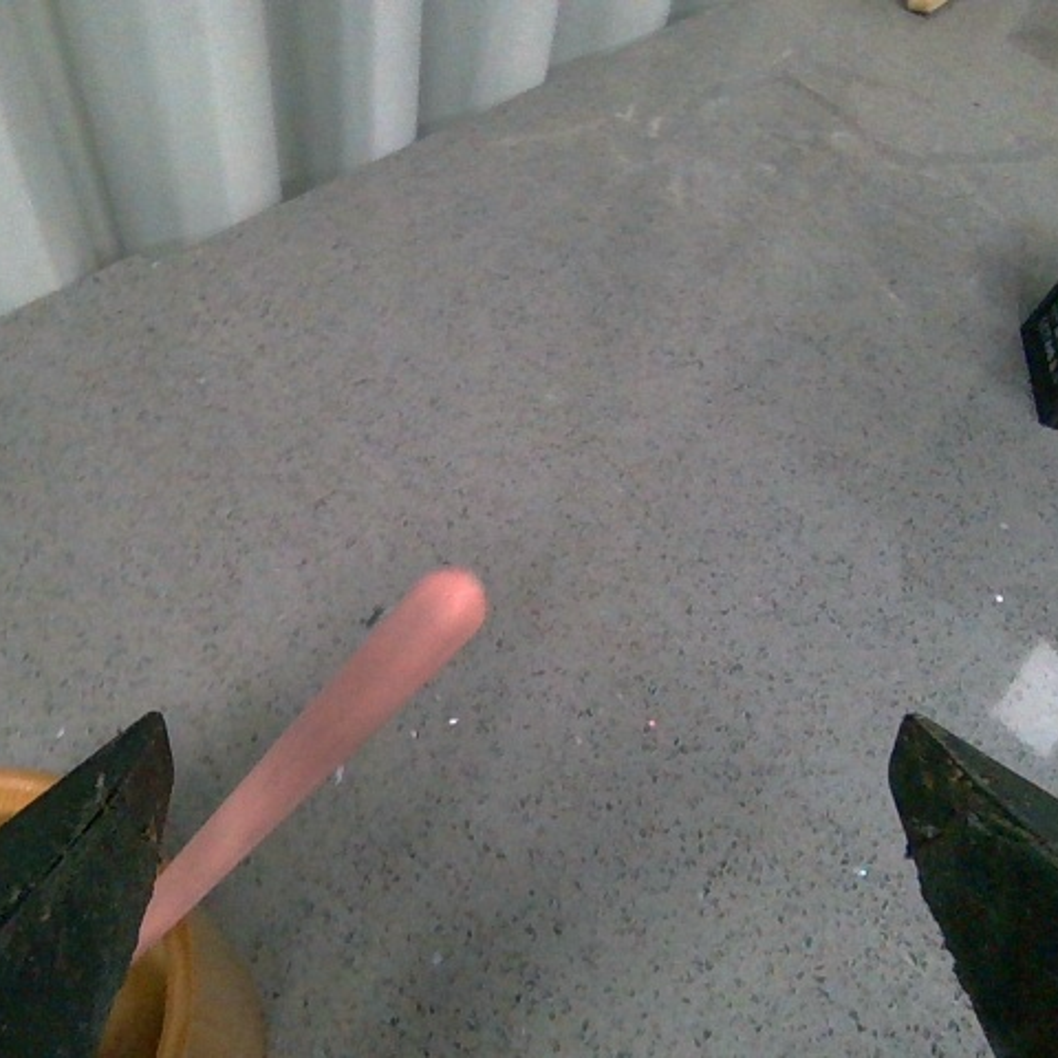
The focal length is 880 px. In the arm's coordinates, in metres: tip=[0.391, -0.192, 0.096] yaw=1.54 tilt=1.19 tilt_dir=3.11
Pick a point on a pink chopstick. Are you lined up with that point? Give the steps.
Pink chopstick: at (331, 739)
Going straight down, the gripper lands at: (449, 1033)
Offset right in the image ~ -0.021 m
Offset up in the image ~ 0.004 m
Image right, in the arm's axes = (cos(yaw), sin(yaw)) = (cos(1.54), sin(1.54)) = (0.031, 1.000)
Image up, in the arm's axes = (-sin(yaw), cos(yaw)) = (-1.000, 0.031)
Move = offset right * image right + offset up * image up = -0.021 * (0.031, 1.000) + 0.004 * (-1.000, 0.031) = (-0.005, -0.021) m
Target = tip + move = (0.391, -0.192) + (-0.005, -0.021) = (0.386, -0.213) m
Length of the move = sqrt((-0.005)**2 + (-0.021)**2) = 0.022 m
Lined up (within 0.02 m)? 0.022 >= 0.02, so no
